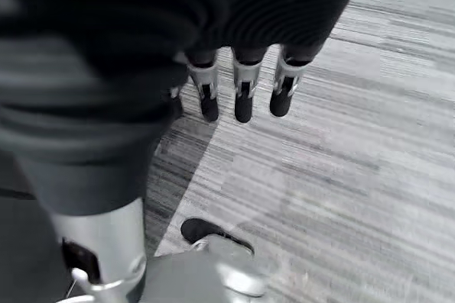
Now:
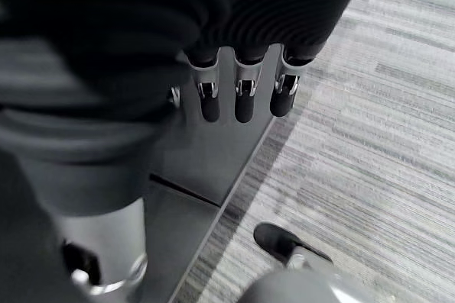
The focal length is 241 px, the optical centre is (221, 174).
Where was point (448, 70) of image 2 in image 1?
[350, 60]
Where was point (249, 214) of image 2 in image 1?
[178, 212]
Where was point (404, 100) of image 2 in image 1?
[311, 92]
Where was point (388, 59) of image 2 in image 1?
hidden
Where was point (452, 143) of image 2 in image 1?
[353, 128]
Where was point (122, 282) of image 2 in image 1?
on the gripper
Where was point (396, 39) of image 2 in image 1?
hidden
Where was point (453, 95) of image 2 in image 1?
[354, 83]
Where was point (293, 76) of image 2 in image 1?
on the gripper
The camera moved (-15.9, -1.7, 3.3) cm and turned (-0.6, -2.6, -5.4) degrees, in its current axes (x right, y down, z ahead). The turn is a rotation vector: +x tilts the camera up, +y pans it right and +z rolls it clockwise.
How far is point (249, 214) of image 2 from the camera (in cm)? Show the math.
In image 1: (178, 212)
Lens distortion: small
With the camera's turn undone = (178, 212) rotated by (0.6, 2.6, 5.4) degrees = (186, 205)
Shift in x = 186 - 249 = -63 px
Pixels from centre = 186 - 221 = -35 px
Depth = (focal length * move right - pixels from centre * move ahead) / shift = (241 * (-15.9) - (-35) * 3.3) / (-63) = (-3831.9 - (-115.5)) / (-63) = -3716.4 / (-63) = 59.0 cm
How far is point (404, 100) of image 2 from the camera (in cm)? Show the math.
In image 1: (311, 92)
Lens distortion: small
With the camera's turn undone = (311, 92) rotated by (0.6, 2.6, 5.4) degrees = (332, 97)
Shift in x = 332 - 404 = -72 px
Pixels from centre = 332 - 221 = 111 px
Depth = (focal length * move right - pixels from centre * move ahead) / shift = (241 * (-15.9) - 111 * 3.3) / (-72) = (-3831.9 - 366.3) / (-72) = -4198.2 / (-72) = 58.3 cm
